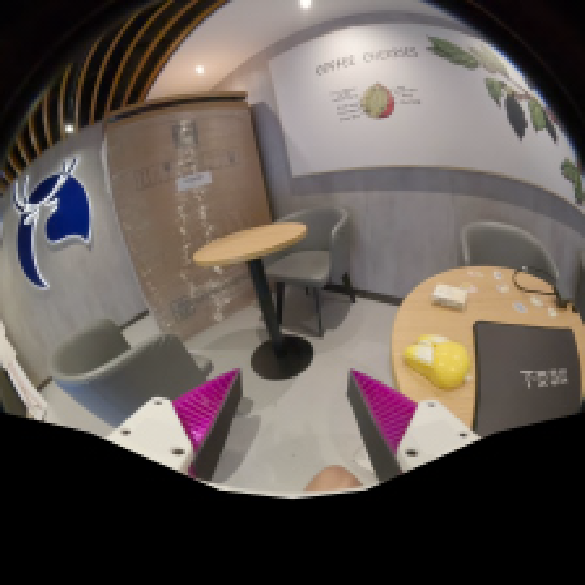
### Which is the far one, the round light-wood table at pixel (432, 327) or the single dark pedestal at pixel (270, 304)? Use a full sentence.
Between the round light-wood table at pixel (432, 327) and the single dark pedestal at pixel (270, 304), the object deeper in the scene is the single dark pedestal.

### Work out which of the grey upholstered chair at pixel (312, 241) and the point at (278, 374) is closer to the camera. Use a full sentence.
Of the grey upholstered chair at pixel (312, 241) and the point at (278, 374), the shallower in depth is the point at (278, 374).

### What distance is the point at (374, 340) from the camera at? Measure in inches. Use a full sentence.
From the lens, the point at (374, 340) is about 54.0 inches away.

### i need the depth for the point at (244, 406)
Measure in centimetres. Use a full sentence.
Looking through the camera, the point at (244, 406) is about 112.2 centimetres away.

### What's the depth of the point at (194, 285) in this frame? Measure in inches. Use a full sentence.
From the lens, the point at (194, 285) is about 66.8 inches away.

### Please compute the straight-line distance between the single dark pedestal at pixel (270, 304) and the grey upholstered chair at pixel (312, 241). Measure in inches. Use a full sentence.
The estimated distance from the grey upholstered chair at pixel (312, 241) to the single dark pedestal at pixel (270, 304) is 29.8 inches.

